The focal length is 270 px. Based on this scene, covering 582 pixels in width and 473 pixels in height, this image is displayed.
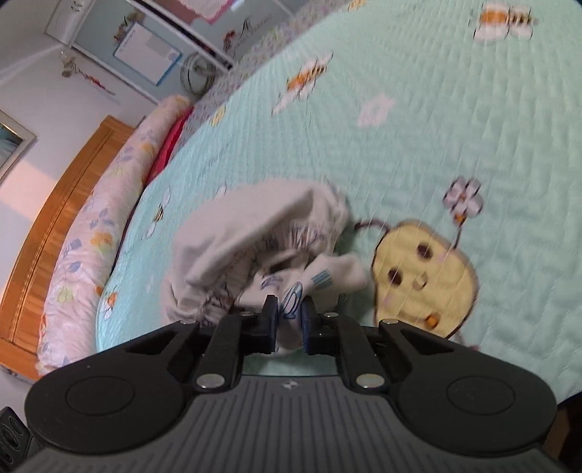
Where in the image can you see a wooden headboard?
(47, 226)

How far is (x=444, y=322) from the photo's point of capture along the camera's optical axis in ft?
0.483

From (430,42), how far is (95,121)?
7.538 ft

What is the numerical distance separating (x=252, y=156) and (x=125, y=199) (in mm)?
802

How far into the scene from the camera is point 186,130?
1270mm

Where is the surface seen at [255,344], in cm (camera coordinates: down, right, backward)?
(3.8, -1.3, -9.0)

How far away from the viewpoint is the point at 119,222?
905 millimetres

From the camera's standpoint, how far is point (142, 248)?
732mm

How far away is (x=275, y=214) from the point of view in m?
0.174

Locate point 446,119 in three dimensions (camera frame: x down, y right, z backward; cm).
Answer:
(-11.1, 14.3, -21.0)

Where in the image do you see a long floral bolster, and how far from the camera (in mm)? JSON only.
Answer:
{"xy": [91, 233], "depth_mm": 796}

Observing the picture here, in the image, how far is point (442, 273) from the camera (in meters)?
0.162

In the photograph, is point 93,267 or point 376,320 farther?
point 93,267

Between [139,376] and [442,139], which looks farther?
[442,139]

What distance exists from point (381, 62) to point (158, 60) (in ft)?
8.212

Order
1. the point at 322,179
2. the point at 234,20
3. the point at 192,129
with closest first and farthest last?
the point at 322,179, the point at 192,129, the point at 234,20

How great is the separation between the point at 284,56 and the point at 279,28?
0.641 metres

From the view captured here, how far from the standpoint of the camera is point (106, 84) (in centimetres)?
177.7

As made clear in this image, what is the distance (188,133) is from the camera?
3.895ft
